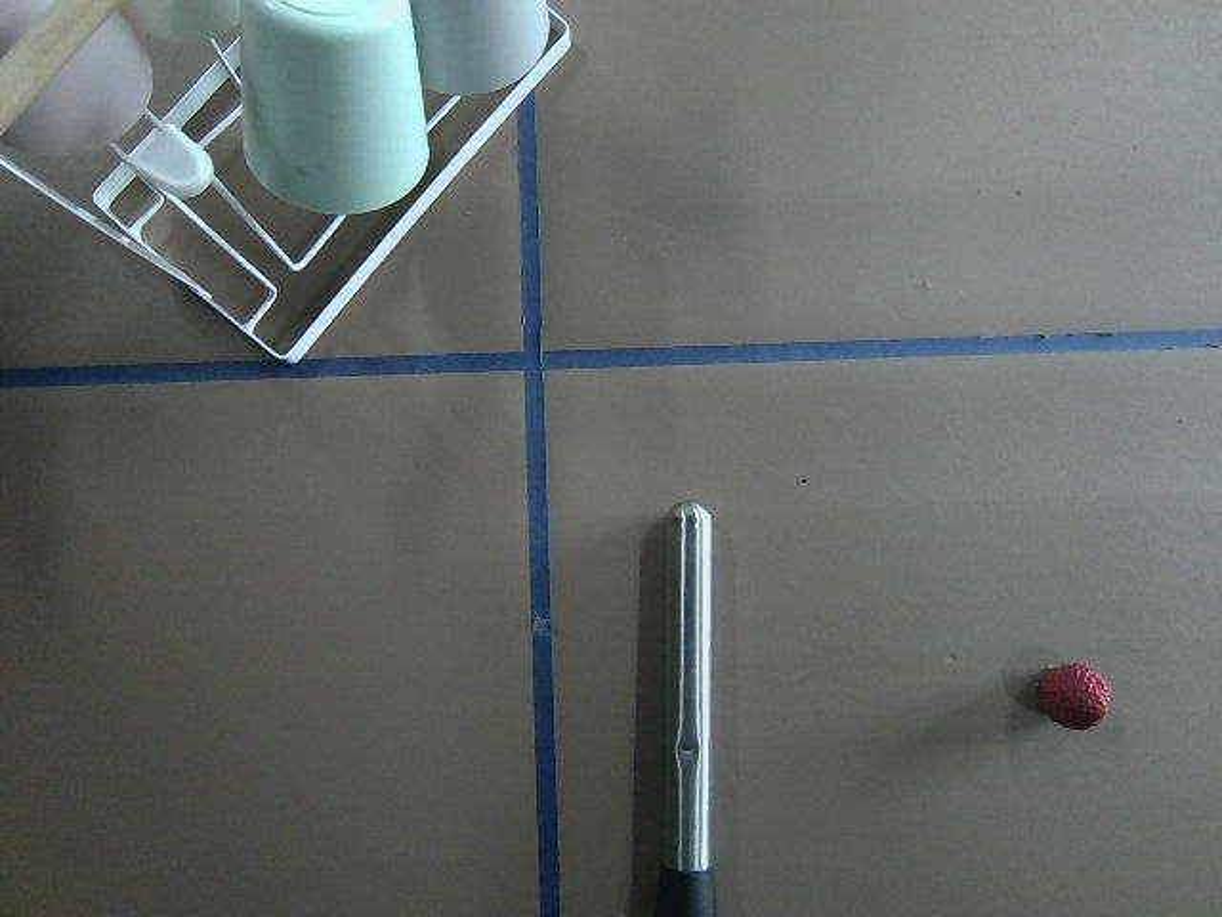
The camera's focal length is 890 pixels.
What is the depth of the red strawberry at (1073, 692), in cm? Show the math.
True size: about 3.0 cm
Endpoints: (1073, 663), (1073, 728)
Size in pixels = 728 - 663 = 65 px
Depth = focal length * true size / size in pixels = 890 * 3.0 / 65 = 41.1 cm
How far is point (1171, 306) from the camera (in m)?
0.46
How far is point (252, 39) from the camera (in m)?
0.32
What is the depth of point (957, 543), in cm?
45.1
